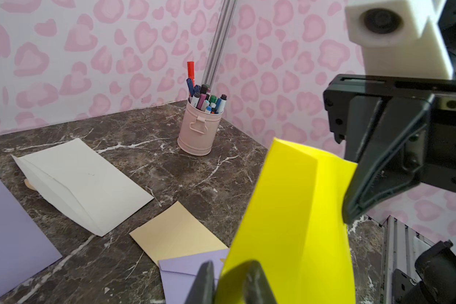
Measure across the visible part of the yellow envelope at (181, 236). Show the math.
Actual span ~ 10.2 cm
Edge pixels: (154, 261), (199, 222)
Span in pixels = sqrt((199 - 154)**2 + (261 - 222)**2) = 60 px
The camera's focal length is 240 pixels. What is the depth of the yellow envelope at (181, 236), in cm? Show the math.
Distance = focal length * actual span / span in pixels = 240 * 10.2 / 60 = 40.8 cm
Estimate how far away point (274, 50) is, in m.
0.799
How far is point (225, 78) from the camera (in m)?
0.924
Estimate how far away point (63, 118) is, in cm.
57.6
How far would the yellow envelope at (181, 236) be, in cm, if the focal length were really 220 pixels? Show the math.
Distance = focal length * actual span / span in pixels = 220 * 10.2 / 60 = 37.4 cm
